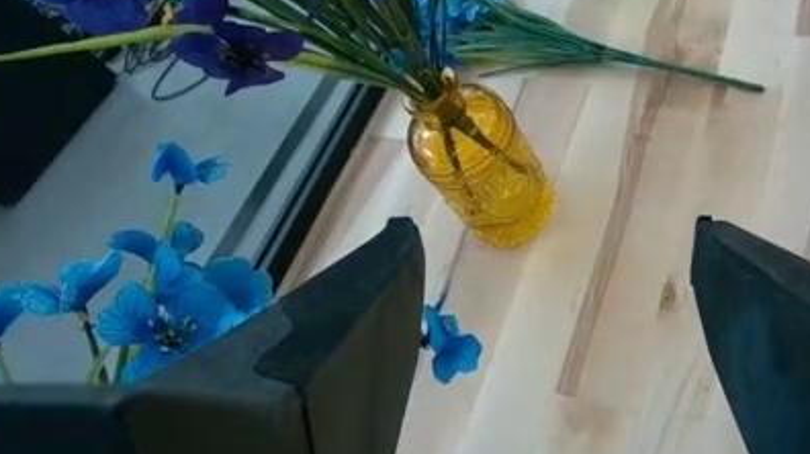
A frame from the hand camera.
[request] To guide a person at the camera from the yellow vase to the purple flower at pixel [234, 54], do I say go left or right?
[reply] left
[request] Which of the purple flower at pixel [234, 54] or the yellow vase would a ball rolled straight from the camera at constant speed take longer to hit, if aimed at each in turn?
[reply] the yellow vase
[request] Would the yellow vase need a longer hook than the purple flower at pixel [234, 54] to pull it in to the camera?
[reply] yes
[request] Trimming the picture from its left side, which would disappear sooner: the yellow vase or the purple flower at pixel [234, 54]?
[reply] the purple flower
